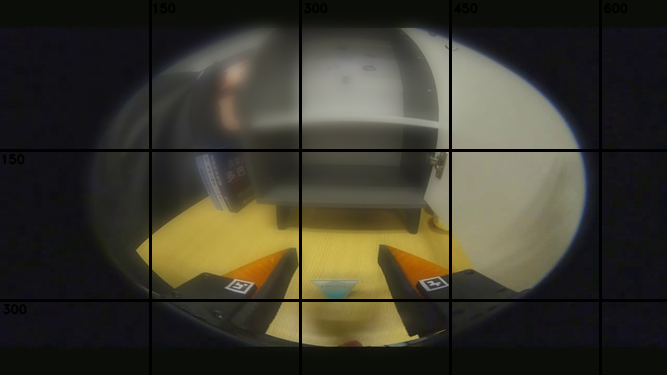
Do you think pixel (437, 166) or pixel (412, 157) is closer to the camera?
pixel (437, 166)
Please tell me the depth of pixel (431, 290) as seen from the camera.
Its depth is about 2.6 inches.
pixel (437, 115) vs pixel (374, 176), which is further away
Pixel (374, 176) is the farther one.
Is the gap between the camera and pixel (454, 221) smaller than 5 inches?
No.
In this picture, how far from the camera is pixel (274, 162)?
Estimated at 16.5 inches.
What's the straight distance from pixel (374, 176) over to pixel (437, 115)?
Around 10.9 inches, point to point.
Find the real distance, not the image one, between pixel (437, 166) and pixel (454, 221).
Roughly 5.0 inches.
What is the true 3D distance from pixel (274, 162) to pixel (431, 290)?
~17.4 inches
